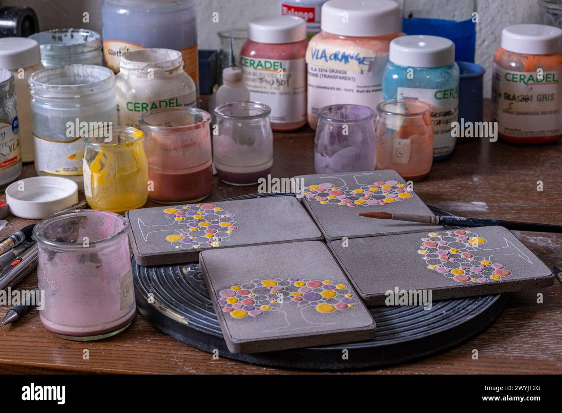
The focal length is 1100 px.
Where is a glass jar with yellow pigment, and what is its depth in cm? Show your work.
Position in the image: (115, 170)
Edges: (114, 127), (117, 213)
Size in pixels = sqrt((117 - 114)**2 + (213 - 127)**2) = 86 px
Actual size ~ 8.4 cm
Distance = focal length * actual size / size in pixels = 1100 * 8.4 / 86 = 107.4 cm
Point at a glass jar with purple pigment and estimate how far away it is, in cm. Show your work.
Position in the image: (344, 139)
Edges: (336, 172), (353, 104)
Size in pixels = sqrt((353 - 336)**2 + (172 - 104)**2) = 70 px
Actual size ~ 7.2 cm
Distance = focal length * actual size / size in pixels = 1100 * 7.2 / 70 = 113.1 cm
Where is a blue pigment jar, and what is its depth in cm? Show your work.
Position in the image: (426, 82)
Edges: (408, 36), (452, 150)
Size in pixels = sqrt((452 - 408)**2 + (150 - 36)**2) = 122 px
Actual size ~ 13.0 cm
Distance = focal length * actual size / size in pixels = 1100 * 13.0 / 122 = 117.2 cm
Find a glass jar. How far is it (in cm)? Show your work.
Position in the image: (84, 274)
Edges: (78, 211), (91, 338)
Size in pixels = sqrt((91 - 78)**2 + (338 - 211)**2) = 128 px
Actual size ~ 10.3 cm
Distance = focal length * actual size / size in pixels = 1100 * 10.3 / 128 = 88.5 cm
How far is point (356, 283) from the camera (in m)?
0.917
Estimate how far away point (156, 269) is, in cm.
96.1
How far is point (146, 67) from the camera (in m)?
1.134
